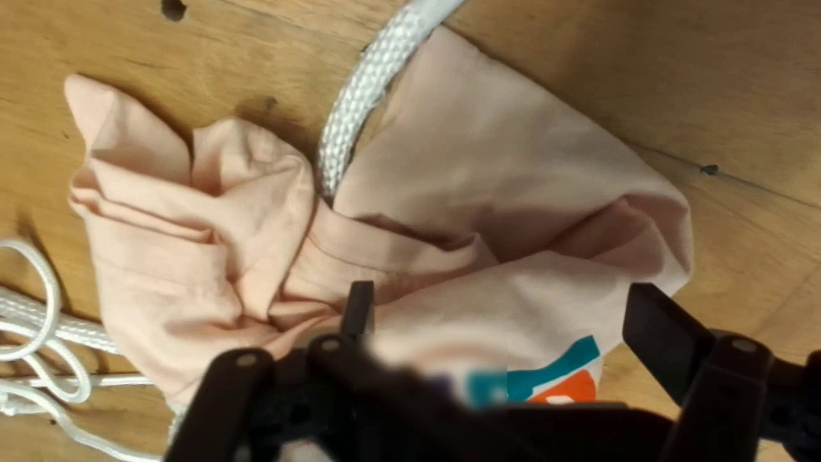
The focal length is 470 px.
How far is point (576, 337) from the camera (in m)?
0.181
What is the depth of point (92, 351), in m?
0.285
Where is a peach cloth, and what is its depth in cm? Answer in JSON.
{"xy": [503, 217], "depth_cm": 18.6}
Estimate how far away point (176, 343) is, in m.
0.179
